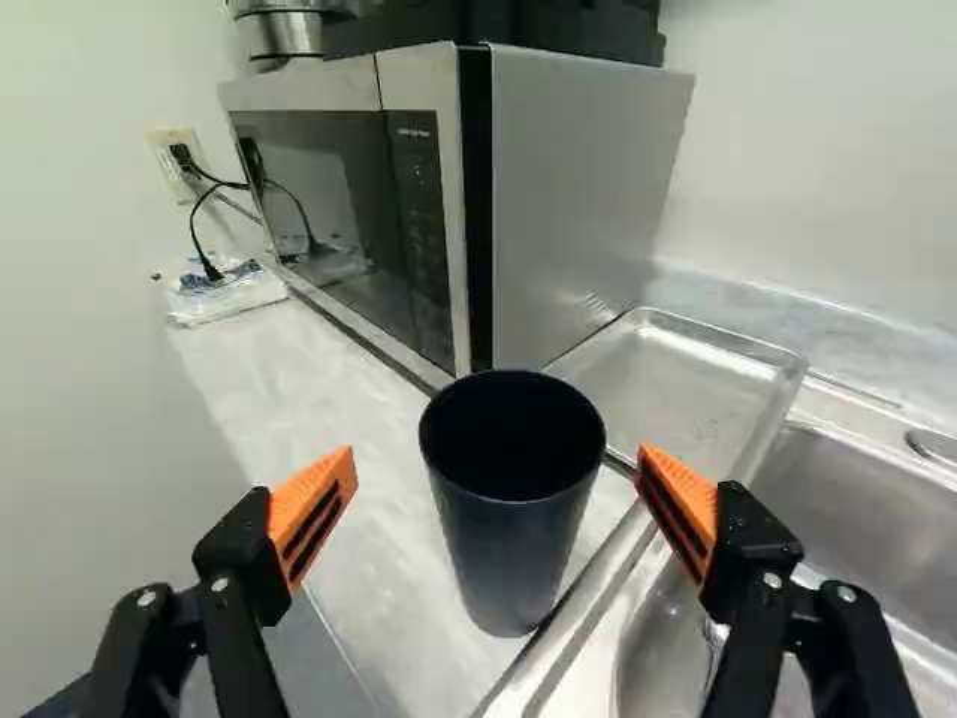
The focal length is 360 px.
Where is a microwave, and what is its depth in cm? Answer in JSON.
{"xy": [459, 201], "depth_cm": 25.4}
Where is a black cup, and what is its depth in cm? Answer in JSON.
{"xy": [510, 440], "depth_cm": 22.6}
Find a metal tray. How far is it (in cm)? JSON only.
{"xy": [696, 389], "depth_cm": 46.5}
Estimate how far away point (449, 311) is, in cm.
32.2
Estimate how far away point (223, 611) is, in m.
0.097
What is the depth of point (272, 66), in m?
0.441
